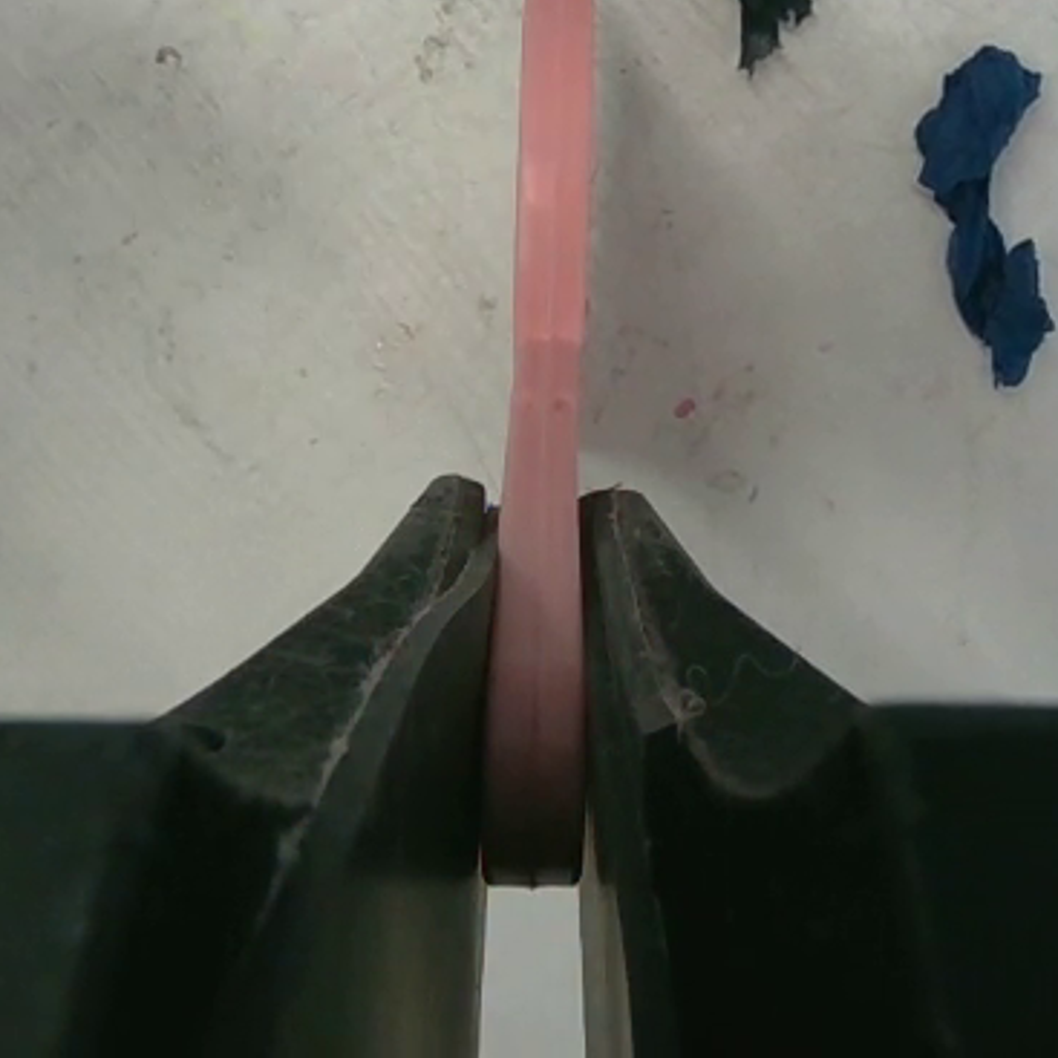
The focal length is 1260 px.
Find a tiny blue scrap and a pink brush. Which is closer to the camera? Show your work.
Tiny blue scrap: pixel (987, 93), depth ≈ 26.1 cm
Pink brush: pixel (537, 618), depth ≈ 11.6 cm
Depths: 11.6 < 26.1
Closer: pink brush
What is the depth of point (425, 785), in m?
0.07
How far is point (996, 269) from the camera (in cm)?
27.5
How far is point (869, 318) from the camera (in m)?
0.29
